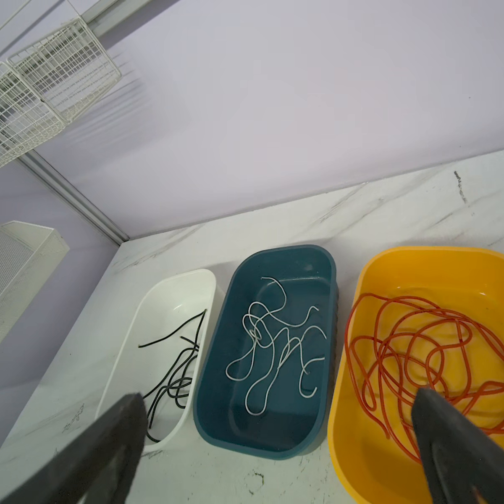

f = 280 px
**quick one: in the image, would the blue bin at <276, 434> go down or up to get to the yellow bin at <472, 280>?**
up

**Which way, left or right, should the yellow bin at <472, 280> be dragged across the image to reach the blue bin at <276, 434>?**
left

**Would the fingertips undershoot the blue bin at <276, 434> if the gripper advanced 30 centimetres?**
Nope.

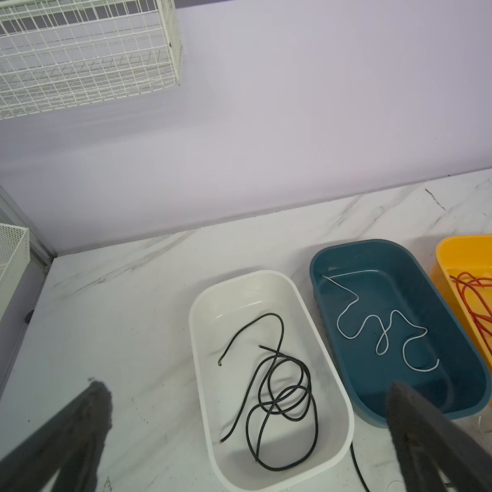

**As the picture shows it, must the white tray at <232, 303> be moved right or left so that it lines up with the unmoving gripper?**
right

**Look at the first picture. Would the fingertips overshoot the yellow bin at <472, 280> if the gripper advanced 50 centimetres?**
Yep.

